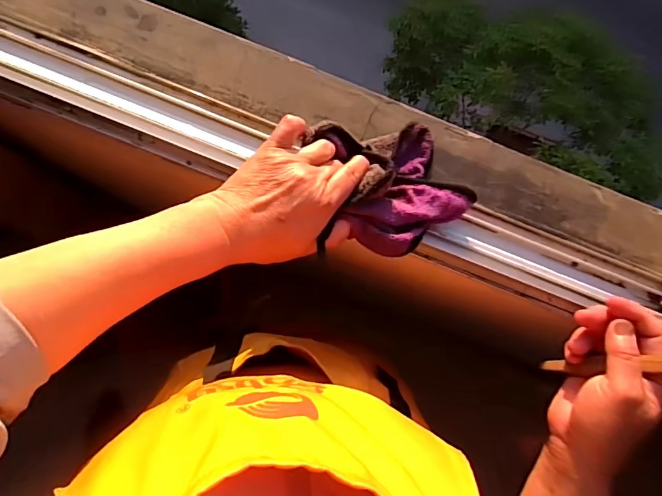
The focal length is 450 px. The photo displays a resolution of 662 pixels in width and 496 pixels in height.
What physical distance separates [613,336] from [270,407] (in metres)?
0.281

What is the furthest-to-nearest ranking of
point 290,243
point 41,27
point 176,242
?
1. point 41,27
2. point 290,243
3. point 176,242

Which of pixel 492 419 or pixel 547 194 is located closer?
pixel 547 194

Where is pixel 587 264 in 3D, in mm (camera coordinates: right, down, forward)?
(266, 17, 471)

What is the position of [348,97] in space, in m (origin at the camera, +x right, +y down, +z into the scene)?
(0.017, -0.155, 0.466)

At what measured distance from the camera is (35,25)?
0.450m

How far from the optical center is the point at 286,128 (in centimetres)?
37.7

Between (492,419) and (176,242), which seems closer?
(176,242)

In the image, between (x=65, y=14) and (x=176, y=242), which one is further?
(x=65, y=14)

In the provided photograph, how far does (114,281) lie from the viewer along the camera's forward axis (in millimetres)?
306

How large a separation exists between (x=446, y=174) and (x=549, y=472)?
291 mm

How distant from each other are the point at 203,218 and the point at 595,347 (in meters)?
0.343

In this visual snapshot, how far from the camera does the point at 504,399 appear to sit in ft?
1.975

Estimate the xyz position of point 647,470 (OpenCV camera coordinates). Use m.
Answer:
(0.859, 0.604, 1.233)

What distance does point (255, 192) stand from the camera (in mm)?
364

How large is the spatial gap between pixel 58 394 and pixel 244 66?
0.842 metres

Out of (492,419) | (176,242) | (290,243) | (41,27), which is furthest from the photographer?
(492,419)

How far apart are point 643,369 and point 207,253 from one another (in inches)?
13.81

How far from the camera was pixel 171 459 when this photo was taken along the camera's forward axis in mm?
235

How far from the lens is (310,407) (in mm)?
282

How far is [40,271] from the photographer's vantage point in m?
0.282

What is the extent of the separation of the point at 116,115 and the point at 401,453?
1.267 feet

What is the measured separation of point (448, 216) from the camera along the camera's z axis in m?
0.426
